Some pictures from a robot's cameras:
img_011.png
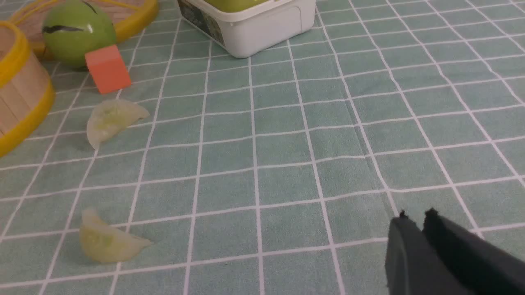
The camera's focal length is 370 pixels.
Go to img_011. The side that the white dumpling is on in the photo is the left.
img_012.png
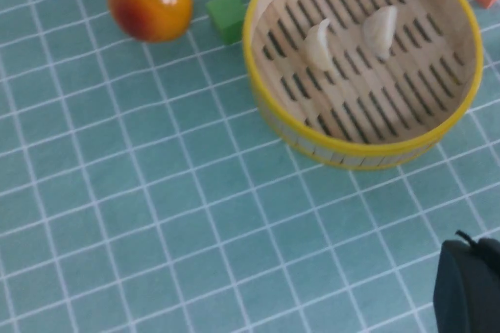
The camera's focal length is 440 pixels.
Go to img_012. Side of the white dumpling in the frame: right.
